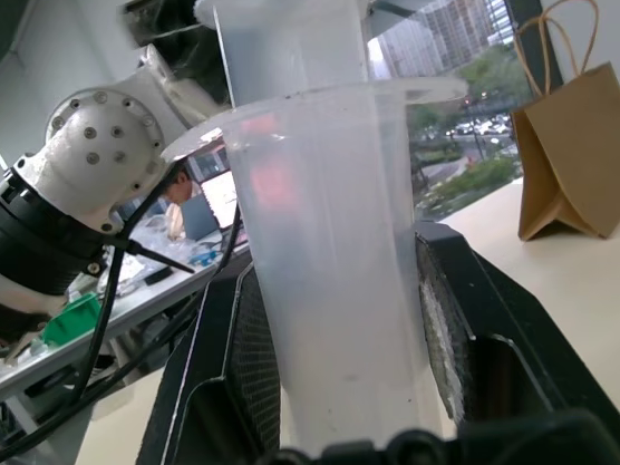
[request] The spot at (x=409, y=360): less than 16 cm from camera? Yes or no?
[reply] Yes
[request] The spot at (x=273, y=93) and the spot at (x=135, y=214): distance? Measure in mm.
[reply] 181 mm
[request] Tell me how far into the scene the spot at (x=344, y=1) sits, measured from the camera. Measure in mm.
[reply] 79 mm
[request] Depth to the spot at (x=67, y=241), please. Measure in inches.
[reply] 8.2 in
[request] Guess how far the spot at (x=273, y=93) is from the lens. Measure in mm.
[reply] 82 mm
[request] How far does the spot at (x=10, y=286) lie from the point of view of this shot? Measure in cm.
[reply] 20.1 cm
